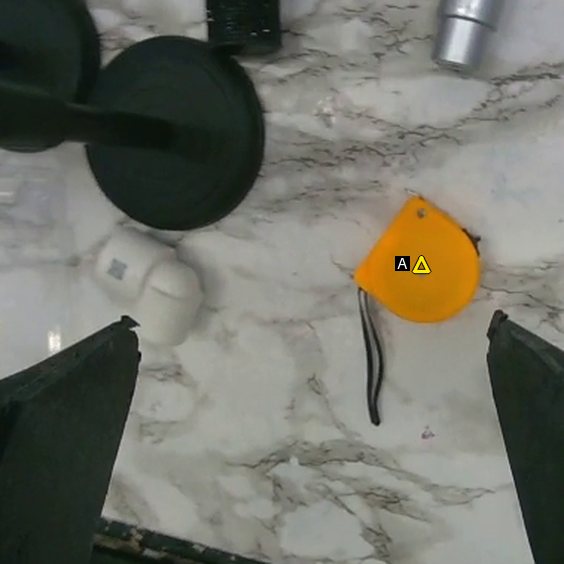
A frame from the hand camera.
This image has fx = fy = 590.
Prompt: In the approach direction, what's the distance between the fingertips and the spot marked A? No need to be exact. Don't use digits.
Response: Eleven centimetres.

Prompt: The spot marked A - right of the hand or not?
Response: Yes.

